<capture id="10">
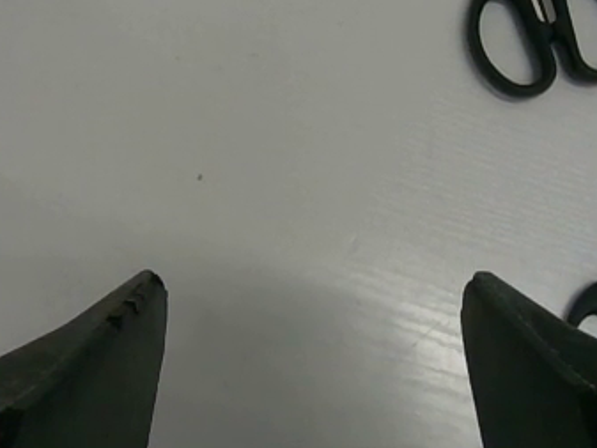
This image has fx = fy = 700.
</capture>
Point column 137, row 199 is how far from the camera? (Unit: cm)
Around 26.8 cm.
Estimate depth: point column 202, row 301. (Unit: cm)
Around 26.1 cm.
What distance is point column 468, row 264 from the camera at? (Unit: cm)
Around 25.8 cm.
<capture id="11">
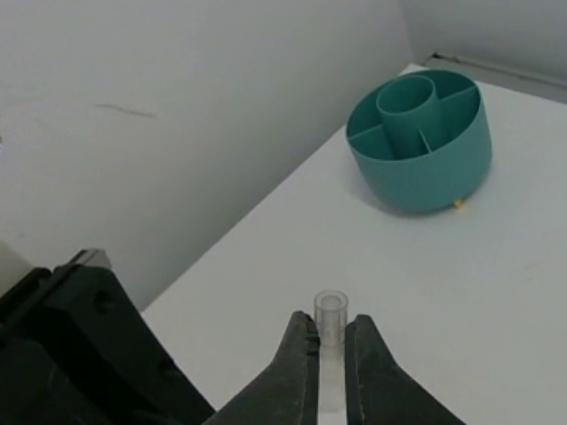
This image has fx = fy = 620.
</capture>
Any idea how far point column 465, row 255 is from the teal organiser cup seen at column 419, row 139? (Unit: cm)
Around 12.8 cm.
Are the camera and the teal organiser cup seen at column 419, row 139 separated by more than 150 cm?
Nope.
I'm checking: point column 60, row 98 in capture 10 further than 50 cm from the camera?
Nope.
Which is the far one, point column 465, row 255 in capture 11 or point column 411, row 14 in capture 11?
Point column 411, row 14 in capture 11.
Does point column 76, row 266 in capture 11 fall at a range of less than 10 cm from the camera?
Nope.
